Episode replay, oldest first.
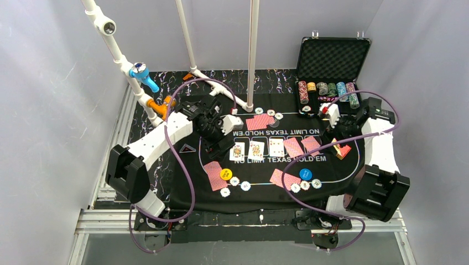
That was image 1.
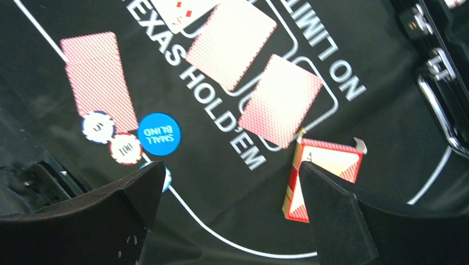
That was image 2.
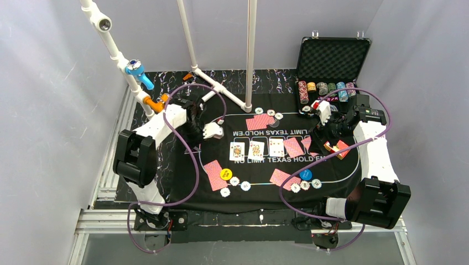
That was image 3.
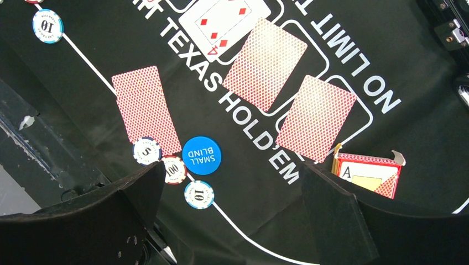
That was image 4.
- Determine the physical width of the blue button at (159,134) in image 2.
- Approx. 2.0 in.
